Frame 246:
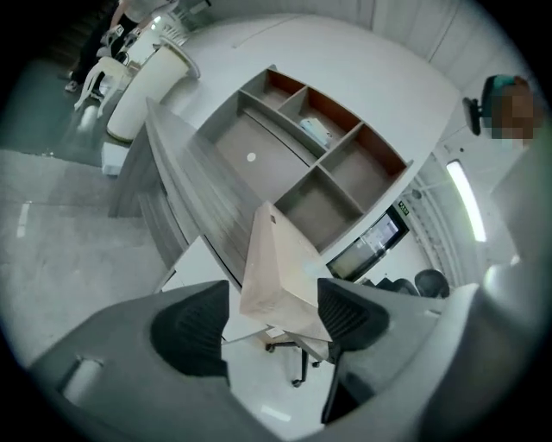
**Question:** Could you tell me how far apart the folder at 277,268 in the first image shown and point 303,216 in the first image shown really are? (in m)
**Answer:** approx 0.485 meters

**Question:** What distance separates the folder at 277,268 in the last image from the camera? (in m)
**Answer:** Estimated at 0.124 meters.

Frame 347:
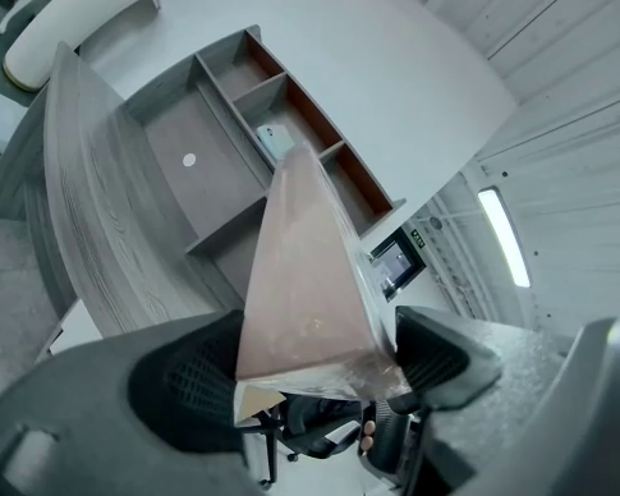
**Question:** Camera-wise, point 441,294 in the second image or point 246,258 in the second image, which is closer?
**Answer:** point 246,258 in the second image

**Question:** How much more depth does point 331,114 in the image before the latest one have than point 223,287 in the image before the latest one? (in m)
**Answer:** 0.416 meters more distance.

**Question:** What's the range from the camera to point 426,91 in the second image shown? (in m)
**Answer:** Point 426,91 in the second image shown sits about 0.636 meters away.

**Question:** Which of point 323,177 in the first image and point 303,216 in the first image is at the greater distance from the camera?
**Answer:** Probably point 303,216 in the first image.

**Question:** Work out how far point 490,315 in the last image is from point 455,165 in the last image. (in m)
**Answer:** Approximately 3.623 meters.

